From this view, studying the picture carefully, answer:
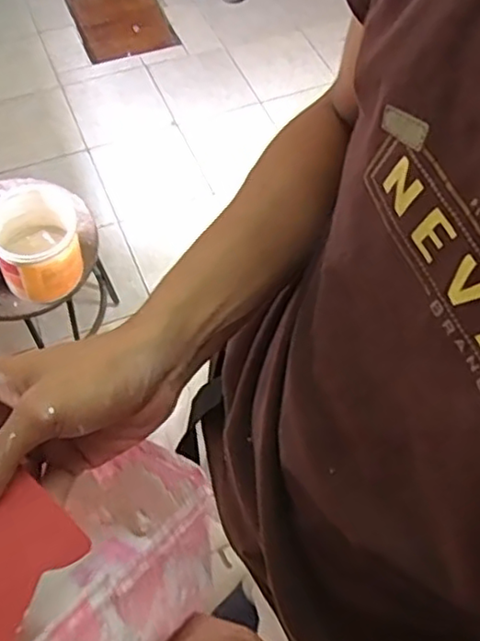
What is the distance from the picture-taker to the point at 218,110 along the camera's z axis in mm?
2061

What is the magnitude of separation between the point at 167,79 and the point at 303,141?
1.81 metres

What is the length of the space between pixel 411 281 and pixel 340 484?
0.453 feet

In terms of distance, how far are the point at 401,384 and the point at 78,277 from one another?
3.033ft

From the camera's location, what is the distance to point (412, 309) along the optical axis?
0.29 meters

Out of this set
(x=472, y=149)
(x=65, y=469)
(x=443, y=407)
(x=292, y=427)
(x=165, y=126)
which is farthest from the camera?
(x=165, y=126)

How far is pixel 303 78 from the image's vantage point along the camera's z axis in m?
2.06

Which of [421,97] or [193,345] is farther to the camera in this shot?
[193,345]

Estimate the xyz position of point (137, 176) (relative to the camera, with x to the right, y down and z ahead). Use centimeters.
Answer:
(-31.9, -44.9, 195.4)

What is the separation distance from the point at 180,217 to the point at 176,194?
0.10 meters

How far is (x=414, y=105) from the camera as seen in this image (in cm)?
25.5

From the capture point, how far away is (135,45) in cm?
227.0

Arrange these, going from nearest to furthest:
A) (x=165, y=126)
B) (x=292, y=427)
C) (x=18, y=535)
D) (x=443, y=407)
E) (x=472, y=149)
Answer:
(x=472, y=149)
(x=443, y=407)
(x=18, y=535)
(x=292, y=427)
(x=165, y=126)

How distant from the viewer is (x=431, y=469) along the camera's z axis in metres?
0.31

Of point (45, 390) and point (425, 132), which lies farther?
point (45, 390)

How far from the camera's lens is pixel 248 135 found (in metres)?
2.02

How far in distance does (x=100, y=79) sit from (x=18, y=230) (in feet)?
3.74

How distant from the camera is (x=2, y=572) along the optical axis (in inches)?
12.35

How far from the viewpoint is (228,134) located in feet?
6.58

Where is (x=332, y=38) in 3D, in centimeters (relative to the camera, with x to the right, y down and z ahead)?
(31.7, -97.0, 215.9)

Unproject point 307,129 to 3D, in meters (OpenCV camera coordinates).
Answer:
(0.048, -0.138, 0.460)

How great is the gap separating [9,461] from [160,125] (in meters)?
1.86

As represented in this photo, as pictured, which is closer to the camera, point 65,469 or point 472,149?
point 472,149
